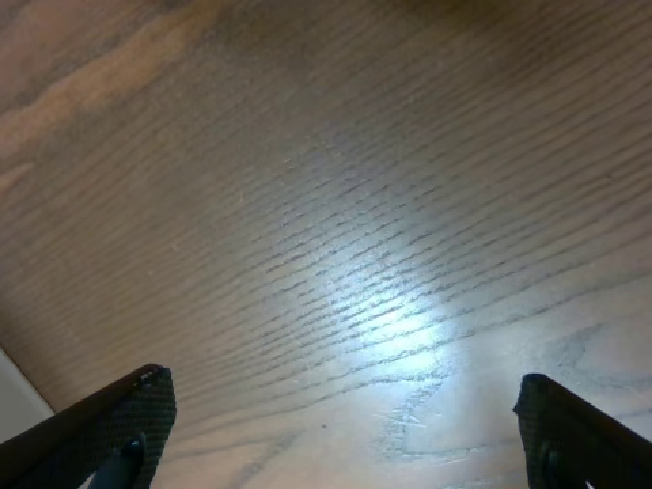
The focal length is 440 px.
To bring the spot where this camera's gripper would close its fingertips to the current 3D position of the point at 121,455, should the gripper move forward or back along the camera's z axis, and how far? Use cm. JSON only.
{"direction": "back", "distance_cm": 1.7}

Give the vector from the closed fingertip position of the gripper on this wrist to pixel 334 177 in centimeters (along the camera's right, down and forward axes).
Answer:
(0.0, -6.2, 8.6)

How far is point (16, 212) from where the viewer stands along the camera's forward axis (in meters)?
0.210

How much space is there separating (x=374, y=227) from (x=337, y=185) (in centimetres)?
2.4

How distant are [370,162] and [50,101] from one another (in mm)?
135

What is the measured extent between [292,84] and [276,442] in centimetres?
18.7

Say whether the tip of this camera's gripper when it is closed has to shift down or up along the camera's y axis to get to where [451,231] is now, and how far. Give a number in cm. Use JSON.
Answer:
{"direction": "up", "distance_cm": 4.0}

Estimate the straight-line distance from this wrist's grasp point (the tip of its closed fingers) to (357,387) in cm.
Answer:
13.3

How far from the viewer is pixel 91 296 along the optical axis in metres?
0.223

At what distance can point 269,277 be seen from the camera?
20.4cm

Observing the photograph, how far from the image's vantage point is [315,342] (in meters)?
0.214

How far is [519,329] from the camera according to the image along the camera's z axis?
195 millimetres

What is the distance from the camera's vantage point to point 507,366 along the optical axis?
20.4 cm

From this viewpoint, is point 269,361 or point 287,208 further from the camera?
point 269,361

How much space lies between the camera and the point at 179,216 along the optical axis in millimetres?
198

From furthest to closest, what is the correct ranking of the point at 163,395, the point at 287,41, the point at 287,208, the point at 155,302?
the point at 155,302, the point at 287,208, the point at 287,41, the point at 163,395

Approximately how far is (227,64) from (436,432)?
19.9cm

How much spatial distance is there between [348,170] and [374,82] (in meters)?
0.035

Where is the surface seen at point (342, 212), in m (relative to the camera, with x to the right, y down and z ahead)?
(0.007, -0.013, 0.186)

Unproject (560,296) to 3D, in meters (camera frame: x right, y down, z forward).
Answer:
(0.101, 0.023, 0.186)

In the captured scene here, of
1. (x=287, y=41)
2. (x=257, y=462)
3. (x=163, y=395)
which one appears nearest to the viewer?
(x=163, y=395)

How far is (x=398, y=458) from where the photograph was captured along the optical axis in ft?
0.776

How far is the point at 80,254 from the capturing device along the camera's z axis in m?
0.214

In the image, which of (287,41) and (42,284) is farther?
(42,284)

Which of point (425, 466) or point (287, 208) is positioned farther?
point (425, 466)

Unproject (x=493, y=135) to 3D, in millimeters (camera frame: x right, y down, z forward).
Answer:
(64, -42, 165)

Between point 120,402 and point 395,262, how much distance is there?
0.434ft
